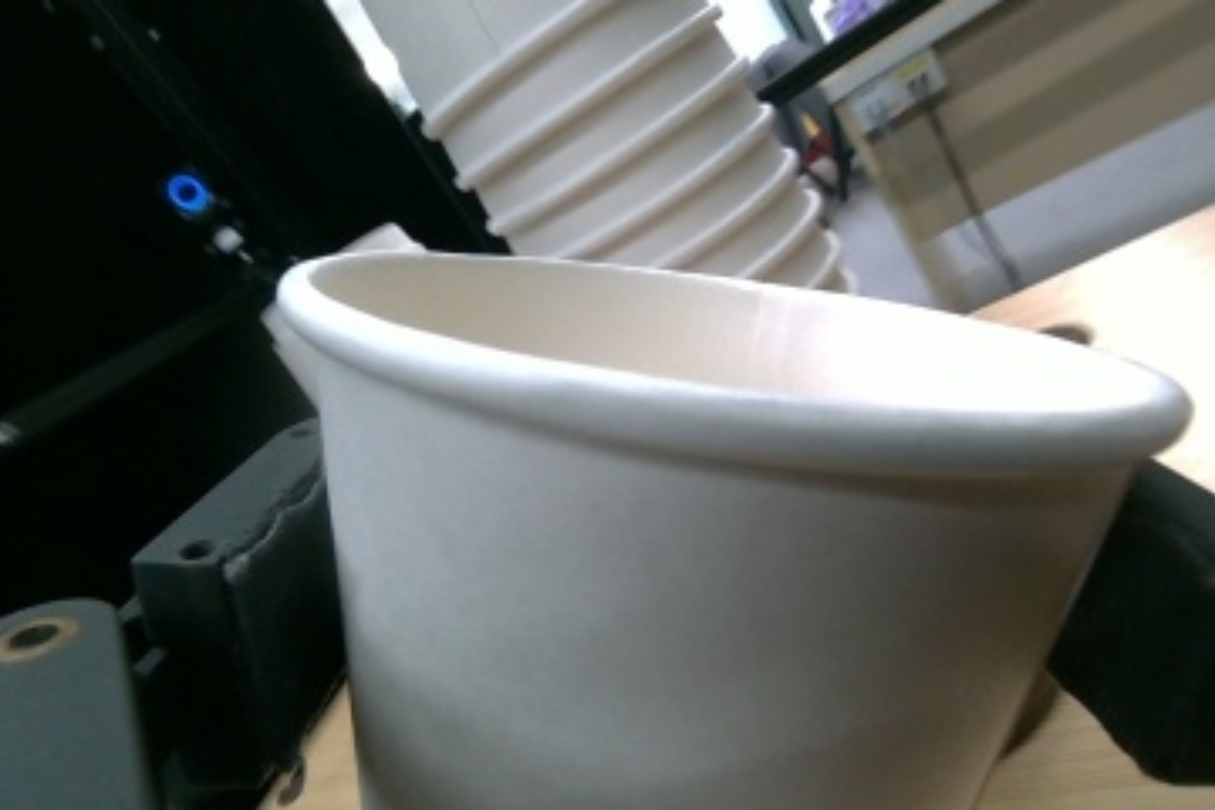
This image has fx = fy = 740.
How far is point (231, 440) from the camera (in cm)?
126.8
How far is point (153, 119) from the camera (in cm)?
132.6
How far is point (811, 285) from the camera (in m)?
0.199
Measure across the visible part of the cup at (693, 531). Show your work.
Actual span ≈ 6.4 cm
Endpoints: (335, 531), (1105, 531)
Apparent span = 1105 - 335 = 770 px
